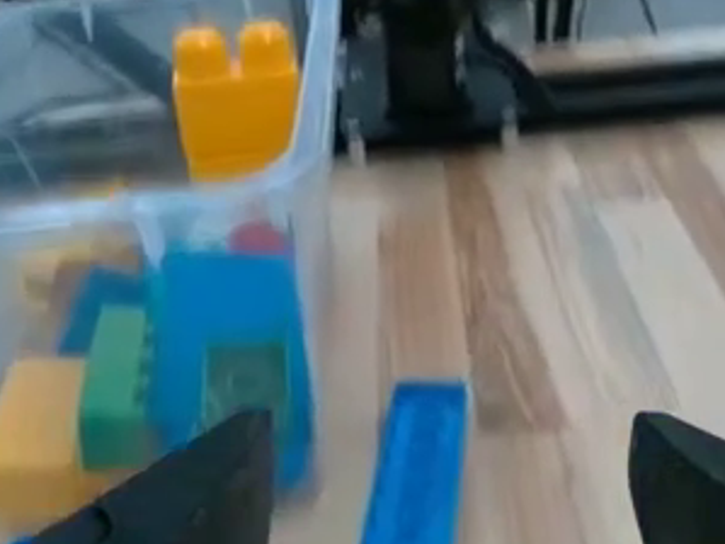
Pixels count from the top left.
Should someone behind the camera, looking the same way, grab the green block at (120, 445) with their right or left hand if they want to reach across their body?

right

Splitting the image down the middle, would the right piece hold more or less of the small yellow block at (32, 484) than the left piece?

less

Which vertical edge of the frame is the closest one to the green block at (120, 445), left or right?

left

